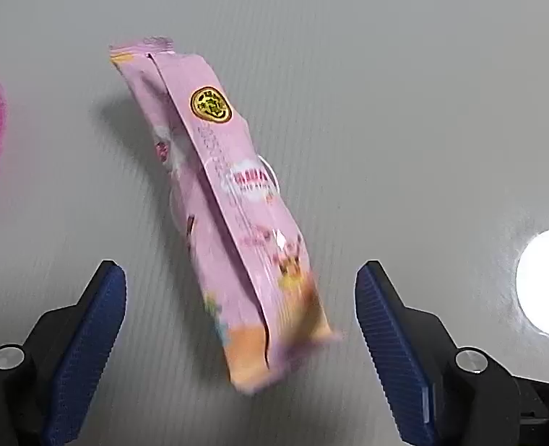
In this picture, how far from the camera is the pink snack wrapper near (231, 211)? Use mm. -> 132 mm
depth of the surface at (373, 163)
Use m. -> 0.167 m
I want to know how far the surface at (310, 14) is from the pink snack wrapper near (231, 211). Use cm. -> 11.3 cm
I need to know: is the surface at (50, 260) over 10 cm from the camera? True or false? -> True
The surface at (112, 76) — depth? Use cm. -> 19.3 cm
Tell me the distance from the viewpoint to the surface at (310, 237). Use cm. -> 16.2 cm
